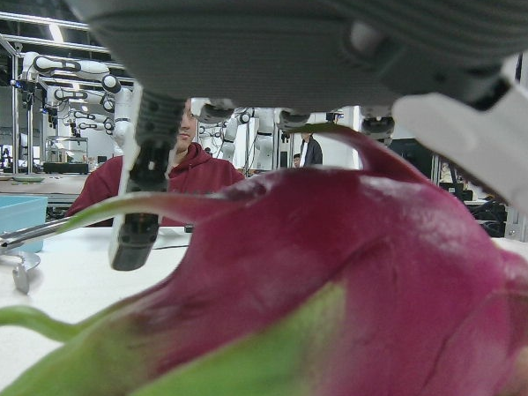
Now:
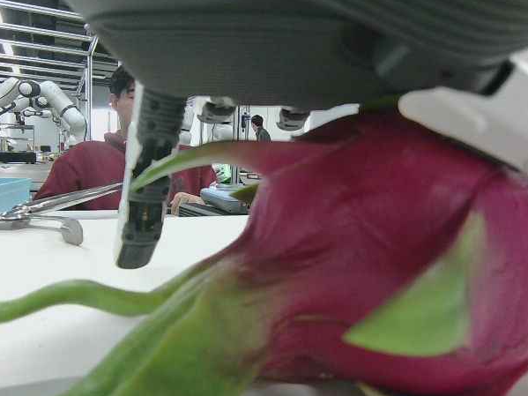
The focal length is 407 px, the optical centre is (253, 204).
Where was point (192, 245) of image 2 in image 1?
hidden
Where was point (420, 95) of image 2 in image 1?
moved
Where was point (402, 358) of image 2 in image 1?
out of view
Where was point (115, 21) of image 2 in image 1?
on the gripper
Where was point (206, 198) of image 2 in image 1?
hidden
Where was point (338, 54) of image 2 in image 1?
on the gripper
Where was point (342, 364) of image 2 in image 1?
out of view
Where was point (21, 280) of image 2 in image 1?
out of view
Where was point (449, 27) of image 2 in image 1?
on the gripper
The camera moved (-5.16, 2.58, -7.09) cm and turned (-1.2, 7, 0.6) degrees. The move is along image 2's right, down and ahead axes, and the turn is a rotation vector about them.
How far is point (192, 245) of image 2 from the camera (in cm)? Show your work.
In image 1: hidden, so can't triangulate
Depth ≈ 36.6 cm
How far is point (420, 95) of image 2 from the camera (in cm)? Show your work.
In image 1: it moved, so can't triangulate
Depth ≈ 8.3 cm
